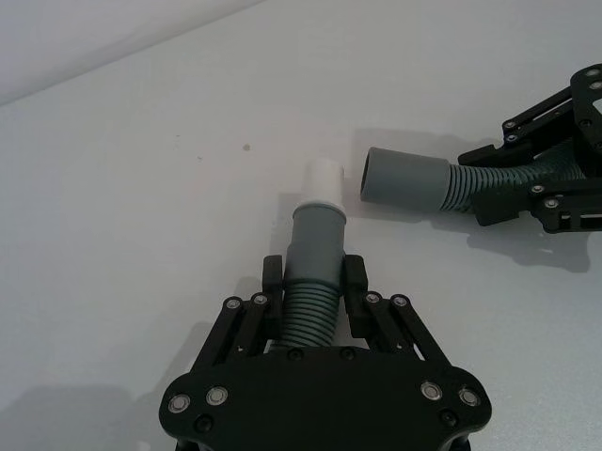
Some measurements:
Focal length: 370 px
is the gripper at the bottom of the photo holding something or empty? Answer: it's holding a grey ribbed tube between its fingers.
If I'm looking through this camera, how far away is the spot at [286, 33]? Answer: Around 0.298 m
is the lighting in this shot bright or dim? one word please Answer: dim
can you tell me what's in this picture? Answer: two black robot grippers are each holding a grey tube with a ribbed section over a plain pale surface, and one of the tubes has a white piece at its end.
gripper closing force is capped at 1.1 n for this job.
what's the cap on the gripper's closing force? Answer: 1.1 n
